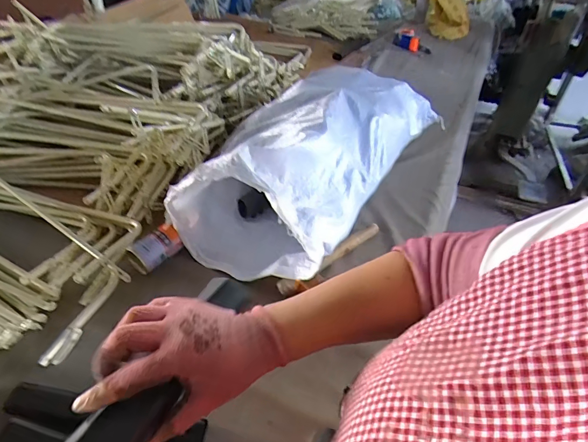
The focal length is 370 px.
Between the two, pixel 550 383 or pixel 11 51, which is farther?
pixel 11 51

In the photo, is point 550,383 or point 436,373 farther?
point 436,373

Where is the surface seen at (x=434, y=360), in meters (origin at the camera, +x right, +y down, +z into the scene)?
(0.091, 0.090, 0.239)

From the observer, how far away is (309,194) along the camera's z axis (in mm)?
719

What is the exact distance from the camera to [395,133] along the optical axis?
937mm

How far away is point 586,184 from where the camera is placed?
82.97 inches

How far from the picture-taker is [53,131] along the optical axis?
104.8 centimetres

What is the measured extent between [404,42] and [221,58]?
1.25 meters

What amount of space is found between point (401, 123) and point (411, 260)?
0.69 metres

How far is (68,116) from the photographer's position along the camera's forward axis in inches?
41.43

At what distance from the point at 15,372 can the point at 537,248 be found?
0.80 m

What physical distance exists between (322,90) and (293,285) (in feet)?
1.56

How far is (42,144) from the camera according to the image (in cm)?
102.7

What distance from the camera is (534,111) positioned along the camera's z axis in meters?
2.27

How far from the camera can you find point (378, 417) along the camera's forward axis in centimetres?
23.2

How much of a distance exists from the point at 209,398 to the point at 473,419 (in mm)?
204

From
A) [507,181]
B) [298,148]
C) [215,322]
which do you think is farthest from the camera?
[507,181]

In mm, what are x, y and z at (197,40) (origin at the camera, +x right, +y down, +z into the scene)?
(-302, -567, 1164)

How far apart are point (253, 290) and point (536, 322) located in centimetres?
59.5

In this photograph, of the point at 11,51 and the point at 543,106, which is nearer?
the point at 11,51

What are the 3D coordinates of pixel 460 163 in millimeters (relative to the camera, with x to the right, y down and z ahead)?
(565, -194, 1256)

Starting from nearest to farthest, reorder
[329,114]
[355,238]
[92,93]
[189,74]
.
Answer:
[329,114]
[355,238]
[189,74]
[92,93]

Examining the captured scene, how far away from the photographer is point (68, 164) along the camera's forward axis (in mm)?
987
